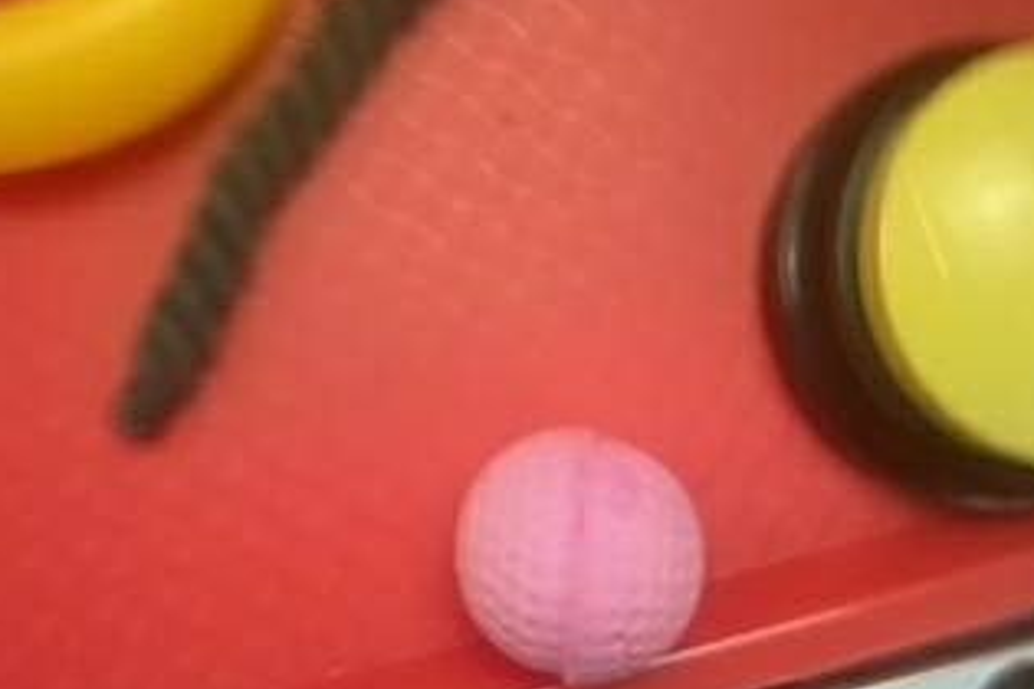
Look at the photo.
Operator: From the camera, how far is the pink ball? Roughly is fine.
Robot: approx. 167 millimetres
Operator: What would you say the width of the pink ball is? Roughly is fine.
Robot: approx. 40 millimetres
